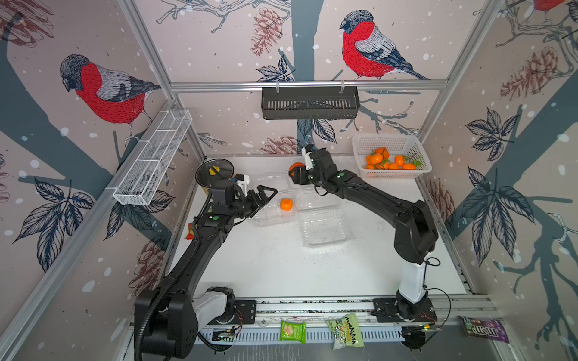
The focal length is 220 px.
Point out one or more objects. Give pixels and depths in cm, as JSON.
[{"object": "reddish orange right container", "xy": [384, 151], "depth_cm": 114.3}, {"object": "black hanging wire basket", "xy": [335, 102], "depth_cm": 95.6}]
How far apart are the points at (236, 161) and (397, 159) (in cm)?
88.0
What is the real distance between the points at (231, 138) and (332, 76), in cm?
60.4
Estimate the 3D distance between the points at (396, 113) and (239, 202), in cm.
87.3
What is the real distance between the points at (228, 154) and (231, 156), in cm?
2.4
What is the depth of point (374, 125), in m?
1.152
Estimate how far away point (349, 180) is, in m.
0.643
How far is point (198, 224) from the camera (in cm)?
57.2
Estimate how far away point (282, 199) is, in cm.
101.2
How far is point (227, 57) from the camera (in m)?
0.892
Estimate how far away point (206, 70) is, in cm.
91.6
